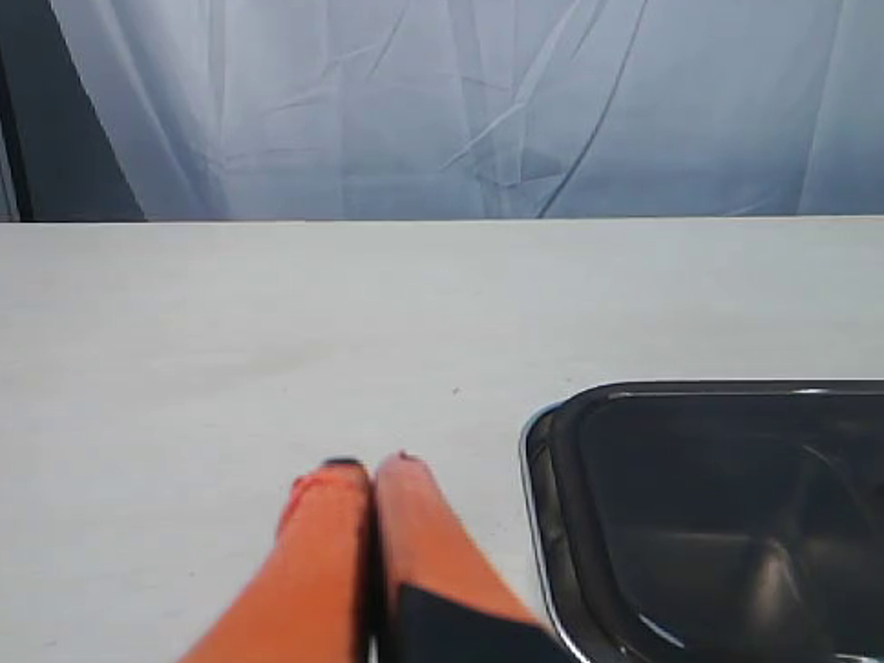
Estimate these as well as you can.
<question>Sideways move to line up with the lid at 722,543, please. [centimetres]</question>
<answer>12.0cm to the right.</answer>
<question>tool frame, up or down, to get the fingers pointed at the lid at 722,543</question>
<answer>Shift down.</answer>
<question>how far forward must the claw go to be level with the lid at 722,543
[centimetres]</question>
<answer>That'd be 15.5cm.</answer>
